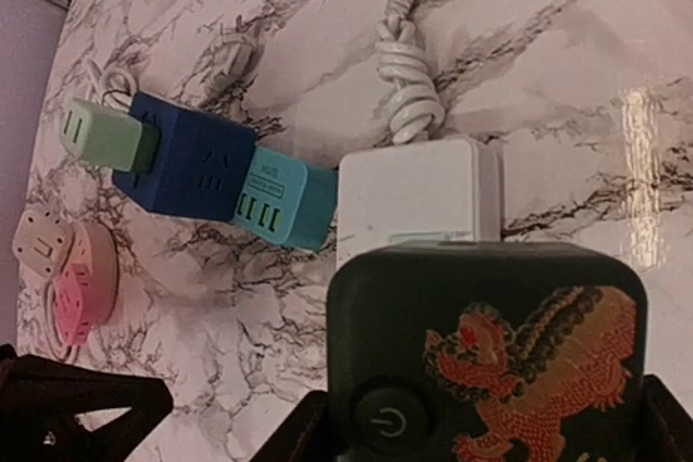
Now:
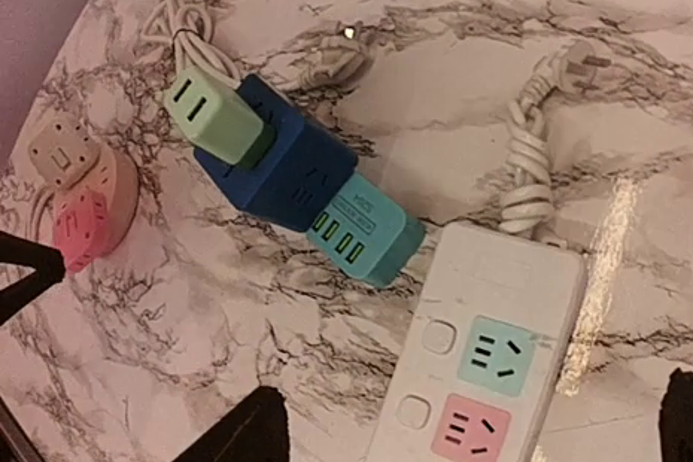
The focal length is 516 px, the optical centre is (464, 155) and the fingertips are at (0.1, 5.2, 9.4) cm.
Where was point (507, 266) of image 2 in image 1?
[404, 176]
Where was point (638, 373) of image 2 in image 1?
[587, 245]
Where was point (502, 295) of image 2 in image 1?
[408, 207]
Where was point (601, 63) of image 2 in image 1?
out of view
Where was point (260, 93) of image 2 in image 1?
[145, 104]
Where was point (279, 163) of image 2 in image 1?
[168, 156]
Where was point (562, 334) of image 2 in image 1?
[477, 226]
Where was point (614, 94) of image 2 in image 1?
out of view
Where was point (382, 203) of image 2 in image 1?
[285, 164]
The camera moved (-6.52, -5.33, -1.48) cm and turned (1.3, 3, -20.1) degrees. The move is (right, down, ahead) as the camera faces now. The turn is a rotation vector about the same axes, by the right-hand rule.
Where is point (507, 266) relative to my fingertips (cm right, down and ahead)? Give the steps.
Same point in image 1: (404, 176)
Lens distortion: small
With the camera's turn undone = (404, 176) rotated by (-1.3, -3, 20.1) degrees = (371, 161)
Shift in x = 371 − 507 = -136 px
Pixels from centre = 371 − 464 = -93 px
Depth = (focal length × move right − pixels from centre × move ahead) ÷ shift = (516 × (-6.52) − (-93) × (-1.48)) ÷ (-136) = (-3364.32 − 137.64) ÷ (-136) = -3501.96 ÷ (-136) = 25.7 cm
Right of the camera = (x − centre x) × depth ÷ focal length = (507 − 464) × 25.7 ÷ 516 = 2.1 cm
Down from the camera = (y − centre y) × depth ÷ focal length = (266 − 155) × 25.7 ÷ 516 = 5.5 cm
Offset = (right, down, depth) − fingertips = (2.1, 5.5, 25.7) − (0.1, 5.2, 9.4) = (2.0, 0.3, 16.3) cm
Would closing now pinch that exact spot? no
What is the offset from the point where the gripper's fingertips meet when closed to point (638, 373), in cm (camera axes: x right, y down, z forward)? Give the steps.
Same point in image 1: (587, 245)
Lens distortion: too large to triangulate
Depth by eye ≈ 24.5 cm
Right of the camera ≈ 9.2 cm
Down from the camera ≈ 11.5 cm
Offset = (right, down, depth) − fingertips = (9.2, 11.5, 24.5) − (0.1, 5.2, 9.4) = (9.1, 6.3, 15.1) cm
Would closing now pinch that exact spot? no
